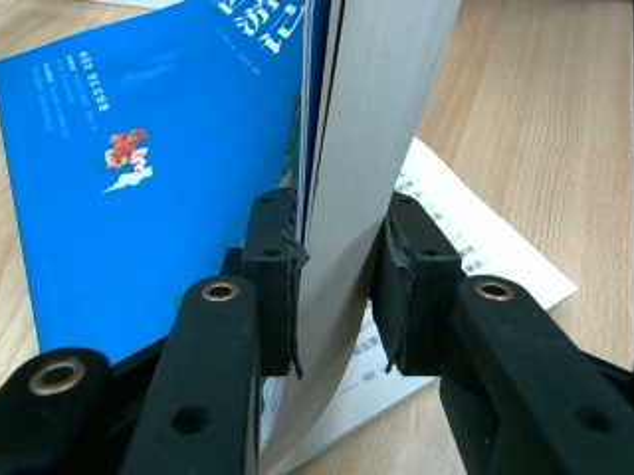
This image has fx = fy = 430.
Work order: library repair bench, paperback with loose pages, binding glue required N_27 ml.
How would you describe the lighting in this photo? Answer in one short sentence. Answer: The scene is evenly and brightly lit.
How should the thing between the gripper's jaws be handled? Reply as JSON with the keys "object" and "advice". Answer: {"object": "book pages", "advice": "Hold them with a gentle, even squeeze and move slowly so they don't crease or tear."}
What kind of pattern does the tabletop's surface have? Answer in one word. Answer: Woodgrain
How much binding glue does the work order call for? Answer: N_27 ml
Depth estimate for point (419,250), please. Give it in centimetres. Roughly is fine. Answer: approx. 8 cm
